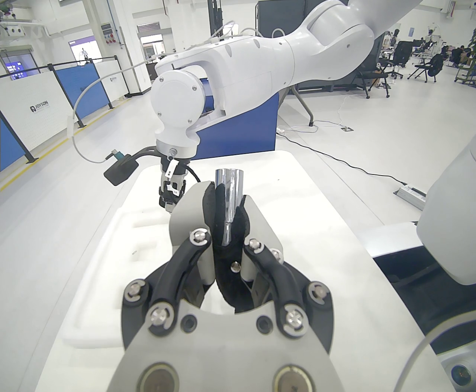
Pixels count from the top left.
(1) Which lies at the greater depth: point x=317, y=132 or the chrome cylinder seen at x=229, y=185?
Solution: point x=317, y=132
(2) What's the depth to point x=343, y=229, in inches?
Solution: 15.6 inches
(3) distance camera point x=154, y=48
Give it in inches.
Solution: 223.6 inches
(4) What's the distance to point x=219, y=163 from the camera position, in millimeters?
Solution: 690 millimeters
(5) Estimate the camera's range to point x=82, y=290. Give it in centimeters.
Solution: 30.6 centimeters
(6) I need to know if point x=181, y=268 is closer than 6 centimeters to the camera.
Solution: no
